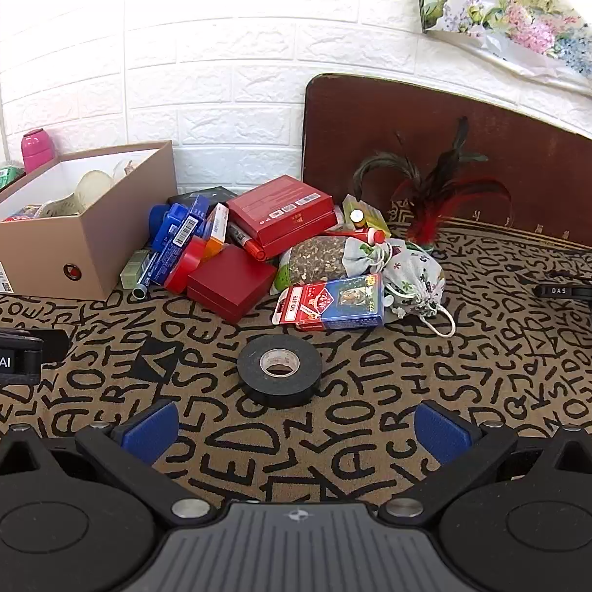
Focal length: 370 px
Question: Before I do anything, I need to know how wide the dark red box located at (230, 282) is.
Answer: 0.078 meters.

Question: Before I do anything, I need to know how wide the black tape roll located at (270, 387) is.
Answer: 0.075 meters.

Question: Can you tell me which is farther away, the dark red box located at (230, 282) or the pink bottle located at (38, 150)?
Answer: The pink bottle.

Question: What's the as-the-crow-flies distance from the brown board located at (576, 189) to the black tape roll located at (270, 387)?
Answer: 0.696 meters.

